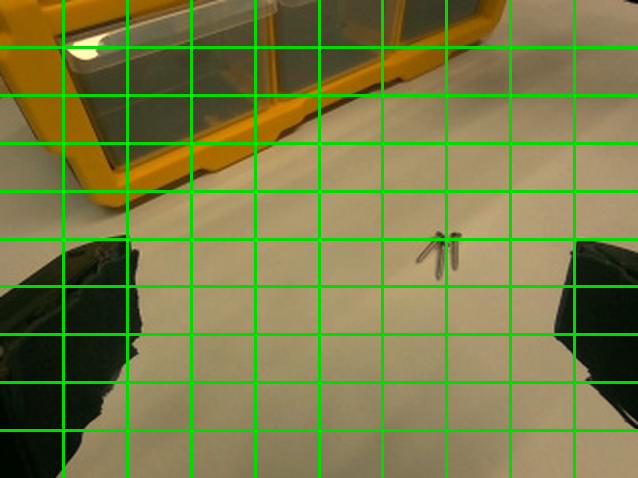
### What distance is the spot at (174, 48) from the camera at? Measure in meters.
0.226

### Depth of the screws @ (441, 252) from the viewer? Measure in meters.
0.249

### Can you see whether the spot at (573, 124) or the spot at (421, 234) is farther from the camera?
spot at (573, 124)

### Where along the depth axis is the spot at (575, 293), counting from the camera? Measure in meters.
0.084

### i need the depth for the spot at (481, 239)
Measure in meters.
0.257

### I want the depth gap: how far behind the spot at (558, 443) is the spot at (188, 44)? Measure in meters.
0.048

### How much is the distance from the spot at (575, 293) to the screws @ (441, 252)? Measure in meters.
0.167

